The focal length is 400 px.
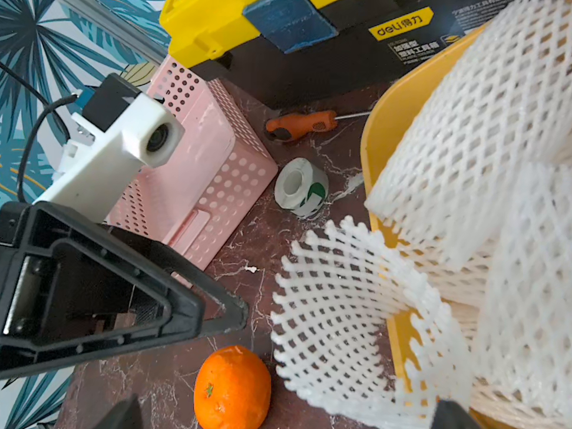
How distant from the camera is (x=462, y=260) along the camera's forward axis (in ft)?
0.662

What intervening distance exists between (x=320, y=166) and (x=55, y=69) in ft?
2.030

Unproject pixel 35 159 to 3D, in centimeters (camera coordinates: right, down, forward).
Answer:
(-46.8, -9.6, 73.2)

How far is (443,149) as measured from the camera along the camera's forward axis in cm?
20.5

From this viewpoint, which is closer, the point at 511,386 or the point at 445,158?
the point at 511,386

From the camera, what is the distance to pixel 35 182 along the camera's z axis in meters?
0.732

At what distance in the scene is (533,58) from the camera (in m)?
0.197

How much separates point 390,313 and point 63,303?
17.9cm

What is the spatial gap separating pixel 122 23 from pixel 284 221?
632mm

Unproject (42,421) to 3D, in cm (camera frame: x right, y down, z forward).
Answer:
(-45.2, 35.6, 75.0)

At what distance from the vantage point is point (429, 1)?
28.1cm

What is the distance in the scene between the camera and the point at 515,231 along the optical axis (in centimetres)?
17.9

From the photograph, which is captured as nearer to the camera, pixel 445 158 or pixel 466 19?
pixel 445 158

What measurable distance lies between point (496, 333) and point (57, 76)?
33.20 inches

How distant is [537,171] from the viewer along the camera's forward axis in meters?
0.175

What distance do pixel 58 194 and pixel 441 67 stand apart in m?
0.266

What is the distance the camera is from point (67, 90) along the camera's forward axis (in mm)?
770

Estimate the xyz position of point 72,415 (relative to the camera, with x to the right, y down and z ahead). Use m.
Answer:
(-0.350, 0.304, 0.661)

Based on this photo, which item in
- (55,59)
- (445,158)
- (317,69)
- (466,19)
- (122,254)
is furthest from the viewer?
(55,59)

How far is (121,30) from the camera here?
0.820 meters

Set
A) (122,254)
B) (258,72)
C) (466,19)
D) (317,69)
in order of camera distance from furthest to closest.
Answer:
(258,72), (317,69), (466,19), (122,254)

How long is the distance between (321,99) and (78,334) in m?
0.351

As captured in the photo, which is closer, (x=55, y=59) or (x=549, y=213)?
(x=549, y=213)
